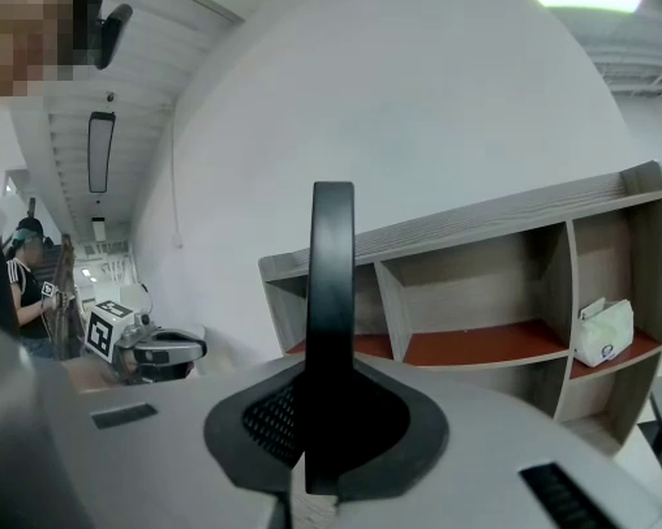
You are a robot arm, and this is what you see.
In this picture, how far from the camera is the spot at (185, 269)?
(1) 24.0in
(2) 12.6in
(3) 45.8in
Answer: 3
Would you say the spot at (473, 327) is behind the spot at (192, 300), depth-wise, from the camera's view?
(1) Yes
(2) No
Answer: 2
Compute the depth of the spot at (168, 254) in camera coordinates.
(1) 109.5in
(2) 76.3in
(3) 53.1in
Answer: 3
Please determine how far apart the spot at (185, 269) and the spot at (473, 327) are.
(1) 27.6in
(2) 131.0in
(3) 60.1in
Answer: 3
